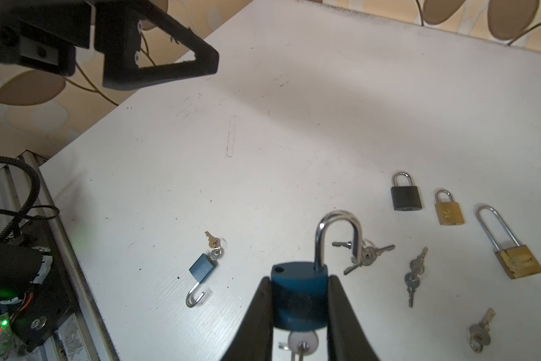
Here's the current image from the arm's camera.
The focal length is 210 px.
### Which horizontal direction in the frame leads the black padlock near x=404, y=194 to the shackle near x=319, y=265?
left

### Which way must the key near x=412, y=280 move to be centred horizontally in the photo, right or left?
left

### which direction does the small blue padlock near x=300, y=279 need to be dragged to reach the black padlock near x=404, y=194, right or left?
right

### Toward the black padlock near x=404, y=194, does the key near x=412, y=280 need to move up or down in the image?
up

### to bring the key near x=412, y=280 to the shackle near x=319, y=265, closer to camera or farther from camera?
closer

### Is a finger opening of 0.8 inches too small for the black padlock near x=404, y=194? True or false?
true

### i need to know: does the shackle near x=319, y=265 go farther from the camera or closer to the camera when it's moved to the black padlock near x=404, y=194?
farther

